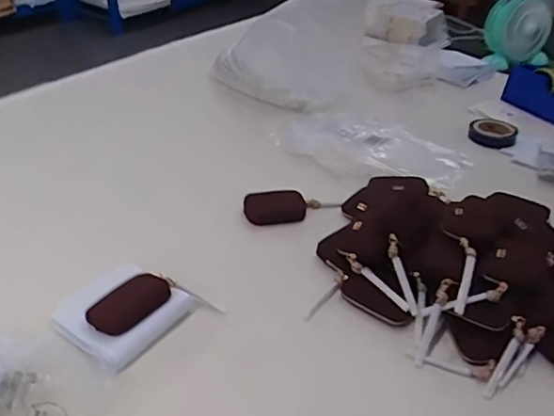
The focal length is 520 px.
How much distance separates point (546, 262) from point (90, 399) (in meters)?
0.70

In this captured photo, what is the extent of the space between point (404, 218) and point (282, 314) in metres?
0.29

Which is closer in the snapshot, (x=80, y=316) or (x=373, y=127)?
(x=80, y=316)

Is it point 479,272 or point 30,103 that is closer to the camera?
point 479,272

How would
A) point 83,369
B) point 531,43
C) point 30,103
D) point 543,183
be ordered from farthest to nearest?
point 531,43 → point 30,103 → point 543,183 → point 83,369

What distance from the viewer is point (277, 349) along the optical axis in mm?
777

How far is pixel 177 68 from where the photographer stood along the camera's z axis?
1530 millimetres

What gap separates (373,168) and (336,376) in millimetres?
529

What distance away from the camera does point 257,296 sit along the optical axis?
83.0cm

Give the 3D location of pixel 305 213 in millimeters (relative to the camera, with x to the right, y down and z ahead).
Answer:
(55, 10, 1021)

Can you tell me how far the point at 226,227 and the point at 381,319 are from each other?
0.33 meters

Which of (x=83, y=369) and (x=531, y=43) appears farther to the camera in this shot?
(x=531, y=43)

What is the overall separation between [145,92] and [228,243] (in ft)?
2.64

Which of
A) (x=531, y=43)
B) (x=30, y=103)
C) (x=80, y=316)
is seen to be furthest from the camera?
(x=531, y=43)

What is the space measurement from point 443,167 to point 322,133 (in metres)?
0.29

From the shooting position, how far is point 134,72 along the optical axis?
1536mm

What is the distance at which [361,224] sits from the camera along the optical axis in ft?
2.96

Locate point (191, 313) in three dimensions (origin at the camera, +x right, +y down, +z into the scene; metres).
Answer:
(-0.130, 0.161, 0.794)

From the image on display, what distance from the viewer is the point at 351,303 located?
2.697ft

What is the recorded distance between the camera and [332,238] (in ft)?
2.92

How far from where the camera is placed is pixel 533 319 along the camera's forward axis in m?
0.76

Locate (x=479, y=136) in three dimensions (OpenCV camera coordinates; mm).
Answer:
(501, -178, 1296)

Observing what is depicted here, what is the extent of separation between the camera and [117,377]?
0.69 meters
